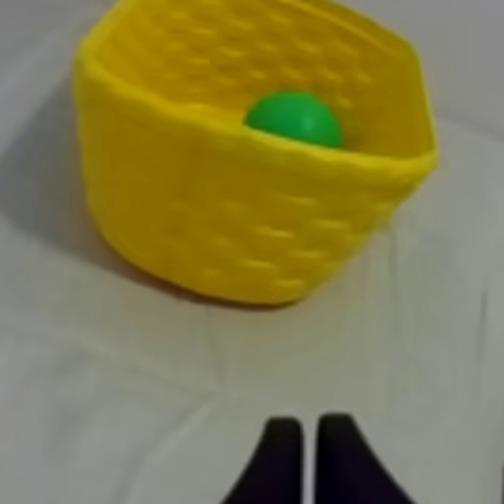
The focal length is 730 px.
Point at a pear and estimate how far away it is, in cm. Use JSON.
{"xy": [296, 117], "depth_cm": 45.5}
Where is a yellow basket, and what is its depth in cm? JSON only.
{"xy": [233, 212], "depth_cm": 35.2}
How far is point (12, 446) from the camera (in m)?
0.306
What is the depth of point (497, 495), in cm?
37.0
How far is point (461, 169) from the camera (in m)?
0.610
